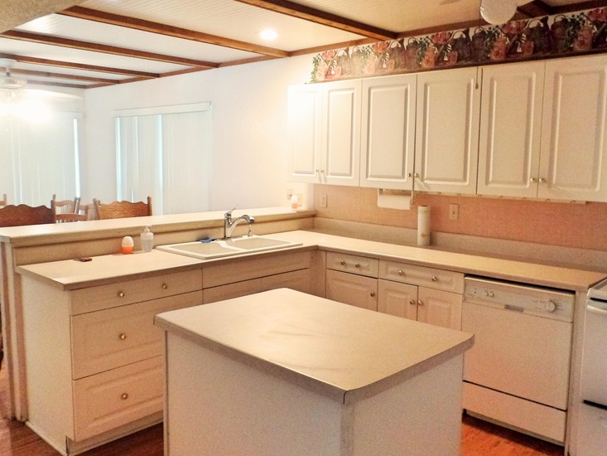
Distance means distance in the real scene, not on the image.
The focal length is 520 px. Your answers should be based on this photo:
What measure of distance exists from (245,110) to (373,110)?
165cm

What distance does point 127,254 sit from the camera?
3132mm

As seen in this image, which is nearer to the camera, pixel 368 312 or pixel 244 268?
pixel 368 312

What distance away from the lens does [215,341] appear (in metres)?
1.57

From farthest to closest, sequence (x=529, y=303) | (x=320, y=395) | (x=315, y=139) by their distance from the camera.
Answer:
(x=315, y=139) → (x=529, y=303) → (x=320, y=395)

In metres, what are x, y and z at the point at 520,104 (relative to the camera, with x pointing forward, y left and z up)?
(2.84, -1.21, 0.69)

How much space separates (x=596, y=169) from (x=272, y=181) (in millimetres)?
2688

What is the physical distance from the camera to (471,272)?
283 centimetres

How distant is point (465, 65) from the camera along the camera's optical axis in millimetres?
3280

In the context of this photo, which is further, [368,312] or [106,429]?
[106,429]

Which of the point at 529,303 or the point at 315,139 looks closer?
the point at 529,303

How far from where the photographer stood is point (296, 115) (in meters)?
3.98

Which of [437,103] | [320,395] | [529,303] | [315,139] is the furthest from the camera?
[315,139]

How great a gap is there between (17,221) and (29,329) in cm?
128

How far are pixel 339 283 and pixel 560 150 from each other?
5.21ft

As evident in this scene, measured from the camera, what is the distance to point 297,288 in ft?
11.7

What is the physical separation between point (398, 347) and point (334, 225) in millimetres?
2735

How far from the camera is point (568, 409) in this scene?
101 inches

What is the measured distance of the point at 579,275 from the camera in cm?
266

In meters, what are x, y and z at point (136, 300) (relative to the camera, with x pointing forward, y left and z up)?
(2.70, 0.85, -0.37)

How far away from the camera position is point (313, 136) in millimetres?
3890

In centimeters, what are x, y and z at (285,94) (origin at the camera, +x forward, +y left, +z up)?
(445, 15, 114)

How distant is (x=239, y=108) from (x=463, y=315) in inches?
115
